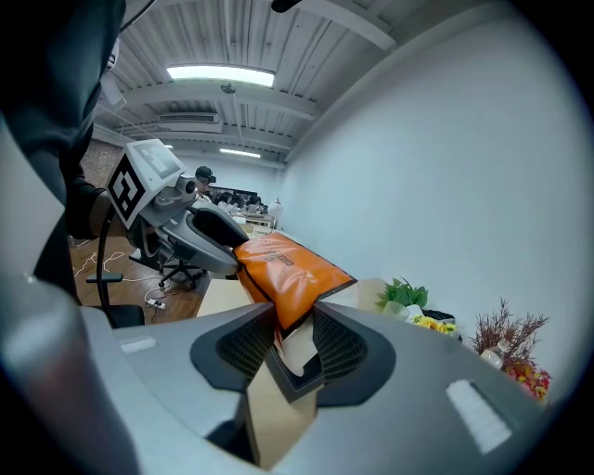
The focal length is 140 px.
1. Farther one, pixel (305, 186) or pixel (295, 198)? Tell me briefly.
Comparing how far pixel (305, 186) and pixel (295, 198) are from the camera, the farther is pixel (295, 198).
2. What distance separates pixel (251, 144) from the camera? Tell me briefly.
The camera sees pixel (251, 144) at a depth of 3.80 m.
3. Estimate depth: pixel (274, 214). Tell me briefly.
The depth of pixel (274, 214) is 1.15 m.
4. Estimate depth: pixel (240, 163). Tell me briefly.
The distance between the lens and pixel (240, 163) is 4.12 m.
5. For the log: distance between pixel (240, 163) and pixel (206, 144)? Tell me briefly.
Measured point to point, pixel (240, 163) and pixel (206, 144) are 1.28 m apart.
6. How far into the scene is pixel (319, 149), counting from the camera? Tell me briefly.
Seen from the camera, pixel (319, 149) lies at a depth of 2.02 m.
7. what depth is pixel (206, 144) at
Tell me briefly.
The distance from the camera to pixel (206, 144) is 3.47 m.
